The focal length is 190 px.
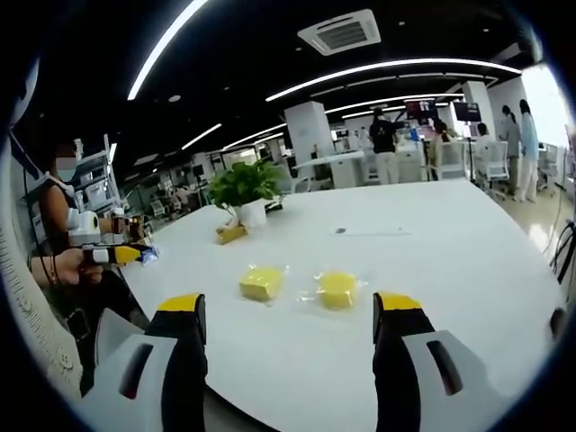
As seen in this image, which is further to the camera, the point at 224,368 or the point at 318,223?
the point at 318,223

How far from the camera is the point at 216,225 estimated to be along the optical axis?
3.718ft

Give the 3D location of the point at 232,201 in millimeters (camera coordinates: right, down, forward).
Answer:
(-265, -53, 862)

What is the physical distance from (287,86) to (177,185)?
4503mm

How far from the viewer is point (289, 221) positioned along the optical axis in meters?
0.88

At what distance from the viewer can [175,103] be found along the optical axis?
8.941ft

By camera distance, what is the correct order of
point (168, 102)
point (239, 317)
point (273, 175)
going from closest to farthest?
point (239, 317), point (273, 175), point (168, 102)

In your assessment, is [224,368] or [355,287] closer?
[224,368]

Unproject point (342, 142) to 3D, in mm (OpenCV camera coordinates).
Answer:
(1641, -2155, 5439)

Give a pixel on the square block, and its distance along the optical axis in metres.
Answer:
[261, 282], 0.424 metres

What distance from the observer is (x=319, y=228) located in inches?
28.81

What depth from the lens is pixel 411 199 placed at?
2.413 feet

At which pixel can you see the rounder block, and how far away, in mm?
(337, 289), 343 mm

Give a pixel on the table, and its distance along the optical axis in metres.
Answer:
(432, 243), 0.414 metres

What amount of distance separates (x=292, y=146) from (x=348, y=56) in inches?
132.67

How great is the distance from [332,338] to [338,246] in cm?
32.5

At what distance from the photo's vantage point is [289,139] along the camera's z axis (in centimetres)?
566.0

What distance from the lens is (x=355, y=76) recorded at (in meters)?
3.83

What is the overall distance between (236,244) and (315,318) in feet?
1.75

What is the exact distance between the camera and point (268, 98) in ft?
13.11
